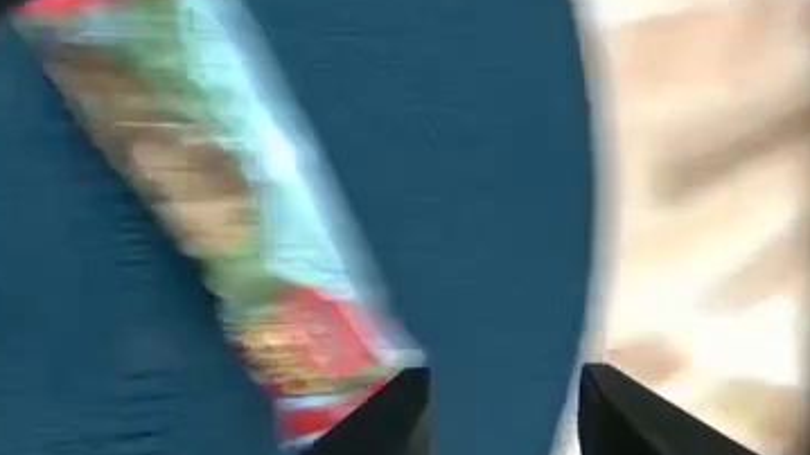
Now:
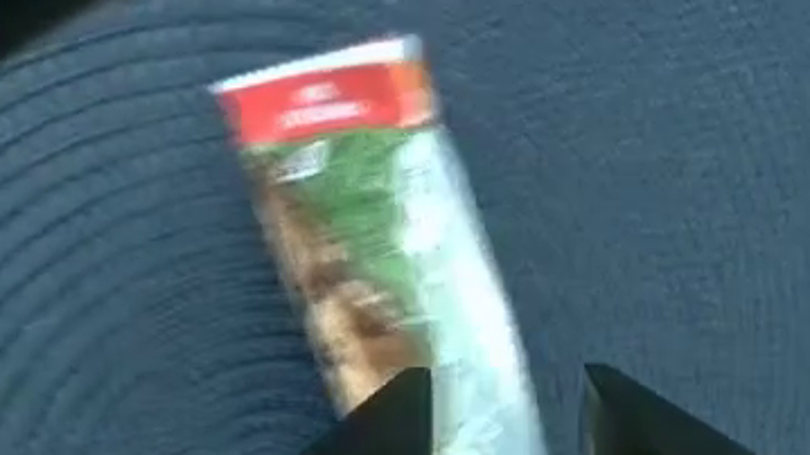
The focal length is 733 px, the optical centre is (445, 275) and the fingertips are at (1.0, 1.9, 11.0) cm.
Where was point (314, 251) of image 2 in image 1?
[120, 102]
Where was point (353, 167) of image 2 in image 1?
[145, 25]
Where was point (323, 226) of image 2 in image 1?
[125, 79]
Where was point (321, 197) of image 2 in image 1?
[118, 53]
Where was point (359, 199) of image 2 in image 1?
[158, 53]
